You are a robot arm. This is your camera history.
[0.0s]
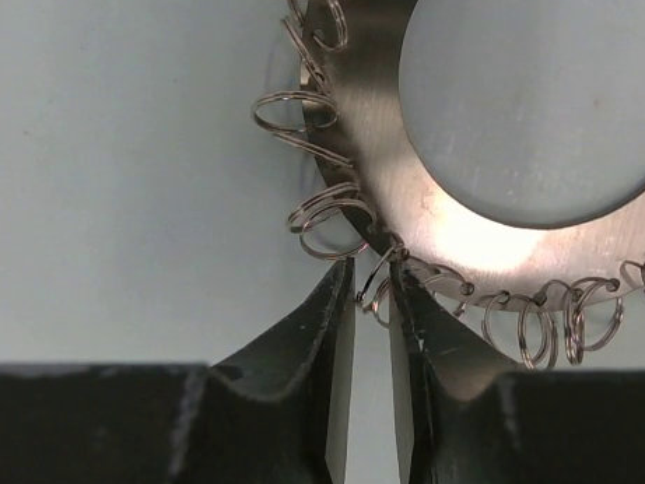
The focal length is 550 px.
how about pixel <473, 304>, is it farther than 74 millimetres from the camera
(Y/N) Y
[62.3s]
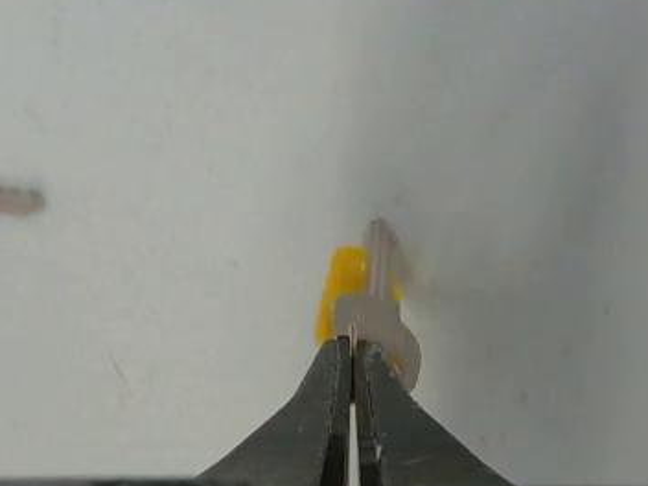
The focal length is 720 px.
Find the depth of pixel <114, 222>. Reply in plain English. Estimated at 236 millimetres.
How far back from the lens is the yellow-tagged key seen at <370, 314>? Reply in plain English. Roughly 182 millimetres.
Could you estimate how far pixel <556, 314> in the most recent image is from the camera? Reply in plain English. Looks like 180 millimetres.
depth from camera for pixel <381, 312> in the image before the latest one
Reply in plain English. It's about 169 millimetres away.
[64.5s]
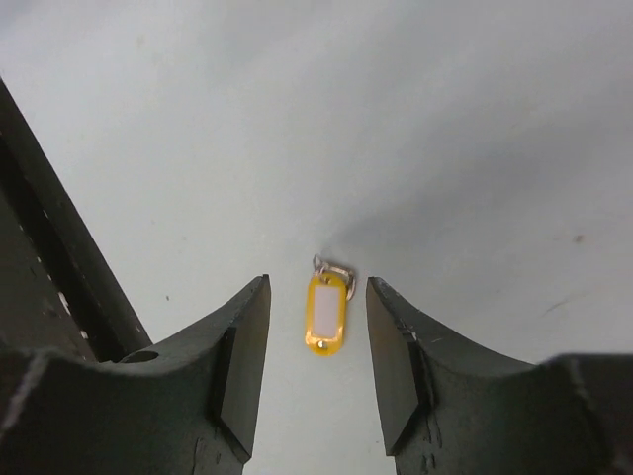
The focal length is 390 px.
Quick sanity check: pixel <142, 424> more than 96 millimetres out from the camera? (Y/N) N
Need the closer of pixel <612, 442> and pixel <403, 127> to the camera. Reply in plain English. Closer: pixel <612, 442>
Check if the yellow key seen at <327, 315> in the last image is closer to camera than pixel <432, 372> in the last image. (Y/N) N
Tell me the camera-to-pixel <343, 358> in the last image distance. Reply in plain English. Somewhere near 226 millimetres.
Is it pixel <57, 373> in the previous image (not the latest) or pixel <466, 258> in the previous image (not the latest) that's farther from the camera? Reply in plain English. I think pixel <57, 373> in the previous image (not the latest).
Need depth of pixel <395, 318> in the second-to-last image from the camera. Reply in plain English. Somewhere near 186 millimetres.
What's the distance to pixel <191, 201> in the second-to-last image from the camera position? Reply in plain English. The depth is 224 millimetres.
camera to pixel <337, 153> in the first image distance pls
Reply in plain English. 153 millimetres or so.
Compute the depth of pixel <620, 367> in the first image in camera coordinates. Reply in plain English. Looks like 173 millimetres.
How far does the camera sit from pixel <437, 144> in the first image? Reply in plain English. Depth: 153 millimetres.
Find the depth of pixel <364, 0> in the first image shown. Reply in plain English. I'd estimate 141 millimetres.
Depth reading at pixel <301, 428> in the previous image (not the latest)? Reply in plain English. Approximately 96 millimetres.
